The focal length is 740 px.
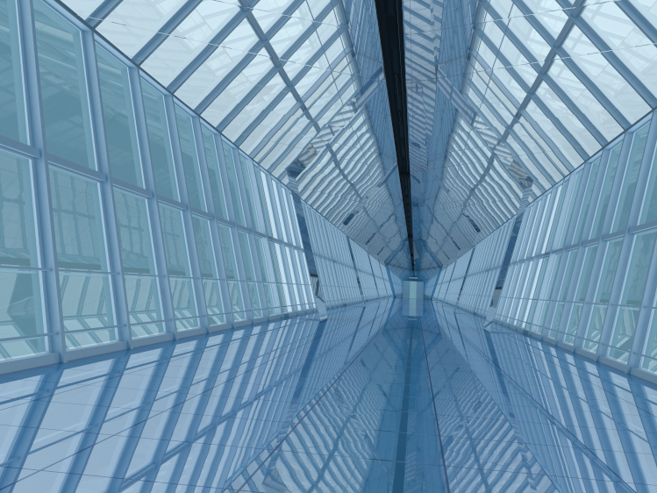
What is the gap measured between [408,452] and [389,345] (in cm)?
935

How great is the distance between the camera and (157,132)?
32.9m

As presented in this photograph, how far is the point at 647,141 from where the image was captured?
13.8 meters

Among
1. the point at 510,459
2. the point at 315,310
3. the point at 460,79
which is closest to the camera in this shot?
the point at 510,459

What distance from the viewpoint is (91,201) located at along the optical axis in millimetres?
31753

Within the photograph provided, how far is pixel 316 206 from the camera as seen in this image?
116 feet

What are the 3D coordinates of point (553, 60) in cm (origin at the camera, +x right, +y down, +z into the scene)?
(296, -238, 951)

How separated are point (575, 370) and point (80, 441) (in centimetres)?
860

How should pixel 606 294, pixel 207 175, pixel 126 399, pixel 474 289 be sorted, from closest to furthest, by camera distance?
pixel 126 399
pixel 207 175
pixel 606 294
pixel 474 289

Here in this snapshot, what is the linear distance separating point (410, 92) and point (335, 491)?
699 cm

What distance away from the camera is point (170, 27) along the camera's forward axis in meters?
9.69

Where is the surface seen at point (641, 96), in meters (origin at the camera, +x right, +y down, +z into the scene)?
(5.38, -2.50, 12.58)

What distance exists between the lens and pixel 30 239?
3319 cm

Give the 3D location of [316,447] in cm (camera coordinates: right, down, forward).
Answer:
(-8, 119, 513)

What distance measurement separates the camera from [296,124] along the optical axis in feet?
48.2

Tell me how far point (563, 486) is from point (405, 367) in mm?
5955

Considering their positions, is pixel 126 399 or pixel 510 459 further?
pixel 126 399

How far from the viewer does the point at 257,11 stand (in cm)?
803

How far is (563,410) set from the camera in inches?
297

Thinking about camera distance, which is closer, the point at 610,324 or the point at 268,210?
the point at 610,324

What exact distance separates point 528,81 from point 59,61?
31804 millimetres

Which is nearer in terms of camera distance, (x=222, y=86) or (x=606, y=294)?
(x=222, y=86)

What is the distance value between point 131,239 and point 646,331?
22.0 m
